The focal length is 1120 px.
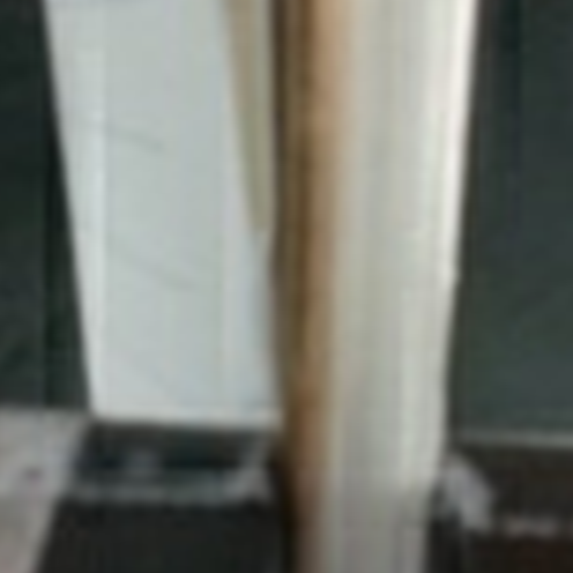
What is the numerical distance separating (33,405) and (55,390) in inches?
0.79

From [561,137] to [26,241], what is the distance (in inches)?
11.95

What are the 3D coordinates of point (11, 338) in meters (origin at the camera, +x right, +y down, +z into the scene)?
(-0.167, 0.032, 0.686)

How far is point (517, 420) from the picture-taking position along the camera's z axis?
665 mm

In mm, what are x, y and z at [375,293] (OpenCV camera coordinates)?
(5, 0, 59)

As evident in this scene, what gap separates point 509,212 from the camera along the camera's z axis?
0.602 m

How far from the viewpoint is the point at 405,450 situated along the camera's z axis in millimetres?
62

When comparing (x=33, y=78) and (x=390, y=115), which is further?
(x=33, y=78)

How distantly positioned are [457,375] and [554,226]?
109mm

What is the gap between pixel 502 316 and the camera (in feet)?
2.075

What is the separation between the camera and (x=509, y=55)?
56.3 centimetres

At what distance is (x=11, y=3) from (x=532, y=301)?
318 millimetres

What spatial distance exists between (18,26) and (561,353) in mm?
344

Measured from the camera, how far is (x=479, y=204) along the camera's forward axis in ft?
1.982

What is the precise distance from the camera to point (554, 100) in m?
0.570

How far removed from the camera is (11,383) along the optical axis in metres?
0.702

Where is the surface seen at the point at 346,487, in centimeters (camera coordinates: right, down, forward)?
(0.3, 1.1, 6.2)

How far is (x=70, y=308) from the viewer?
0.673 metres

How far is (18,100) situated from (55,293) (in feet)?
0.384
